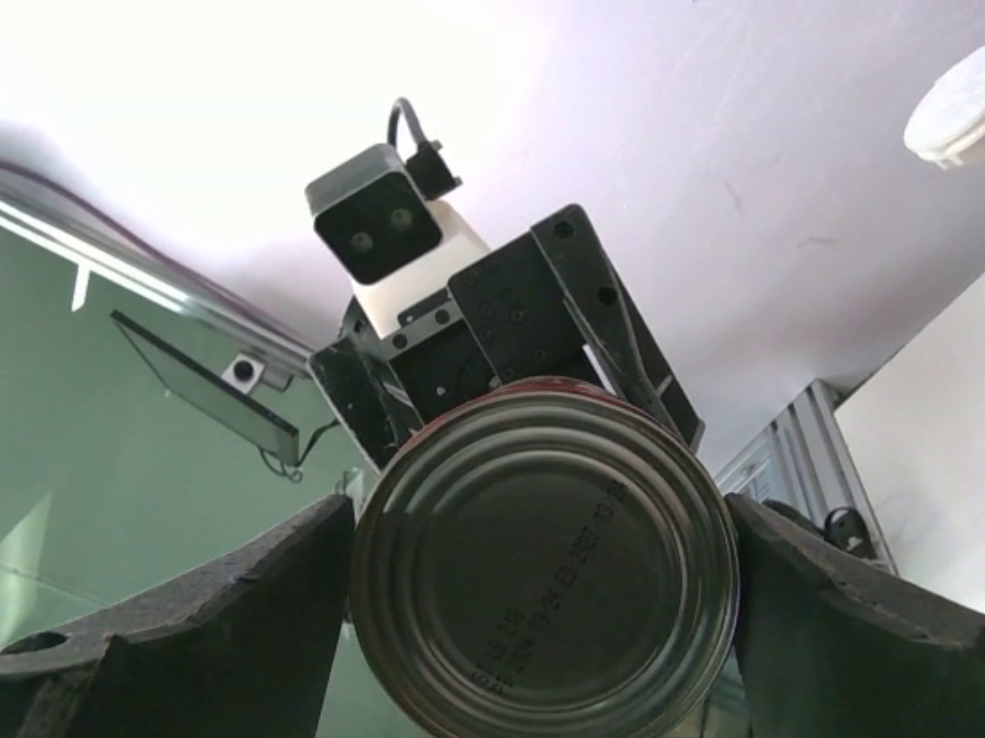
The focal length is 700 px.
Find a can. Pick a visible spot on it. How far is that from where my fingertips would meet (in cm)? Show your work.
Where the fingertips would meet: pixel (534, 508), depth ≈ 14.9 cm
Can: pixel (547, 577), depth ≈ 12.6 cm
Ahead = object depth − fingertip depth = 12.6 − 14.9 = -2.3 cm
Right of the fingertips ≈ 0.3 cm
Down from the fingertips ≈ 1.0 cm
Distance = √(ahead² + right² + down²) = √((-2.3)² + 0.3² + 1.0²) = 2.5 cm
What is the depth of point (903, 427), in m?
0.64
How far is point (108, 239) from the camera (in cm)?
76.3
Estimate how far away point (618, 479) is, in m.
0.12
